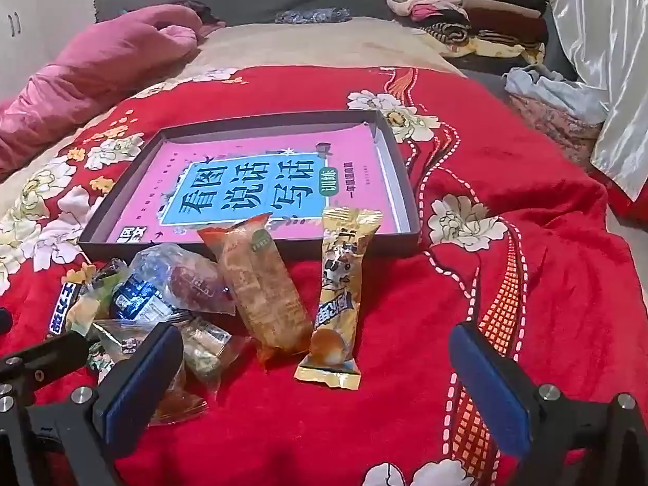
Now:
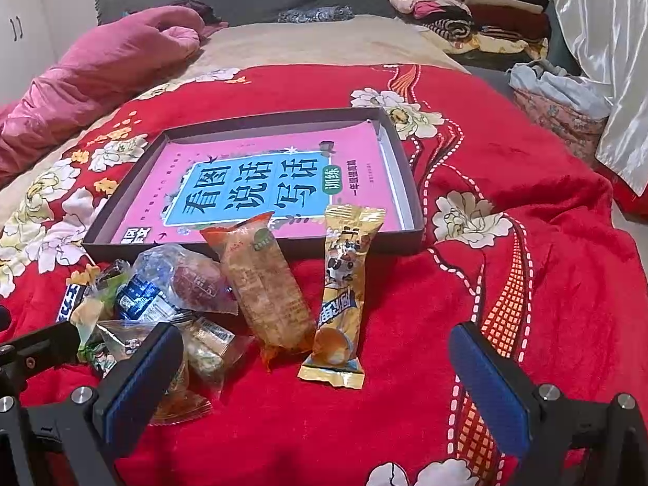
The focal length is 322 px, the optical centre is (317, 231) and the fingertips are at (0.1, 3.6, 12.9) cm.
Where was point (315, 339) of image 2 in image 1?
[312, 340]
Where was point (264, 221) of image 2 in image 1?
[262, 221]
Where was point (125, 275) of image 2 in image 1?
[122, 275]
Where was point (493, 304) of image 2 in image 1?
[488, 307]
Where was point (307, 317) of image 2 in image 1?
[304, 318]
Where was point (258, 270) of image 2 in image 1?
[255, 271]
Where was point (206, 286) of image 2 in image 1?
[203, 287]
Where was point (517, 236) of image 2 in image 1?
[512, 240]
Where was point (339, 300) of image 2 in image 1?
[336, 301]
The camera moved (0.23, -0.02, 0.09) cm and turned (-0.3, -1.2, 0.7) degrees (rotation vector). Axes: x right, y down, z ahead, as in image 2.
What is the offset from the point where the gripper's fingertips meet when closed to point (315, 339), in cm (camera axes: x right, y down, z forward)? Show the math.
Match in image 1: (312, 340)
Lens distortion: small
Without the rotation = (312, 340) rotated by (0.3, 1.2, -0.7) degrees = (320, 338)
Disparity in x = 320 - 315 = 5 px, too small to triangulate
Depth by eye: about 18.5 cm
Right of the camera: about -0.1 cm
Down from the camera: about 6.4 cm
From the fingertips = (right, down, depth) - fingertips = (-0.1, 6.4, 18.5) - (0.1, 3.6, 12.9) = (-0.2, 2.8, 5.6) cm
Is that point where the fingertips would close? no
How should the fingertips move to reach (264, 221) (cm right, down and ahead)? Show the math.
Match in image 1: (262, 221)
Lens distortion: small
Without the rotation = (262, 221) rotated by (0.3, 1.2, -0.7) degrees = (269, 220)
Disparity in x = 269 - 264 = 5 px, too small to triangulate
Depth by eye: about 20.8 cm
Right of the camera = (x - centre x) * depth / focal length = (264 - 317) * 20.8 / 322 = -3.4 cm
Down from the camera = (y - centre y) * depth / focal length = (221 - 231) * 20.8 / 322 = -0.6 cm
From the fingertips = (right, down, depth) - fingertips = (-3.4, -0.6, 20.8) - (0.1, 3.6, 12.9) = (-3.5, -4.2, 7.9) cm
Is that point where the fingertips would close? no
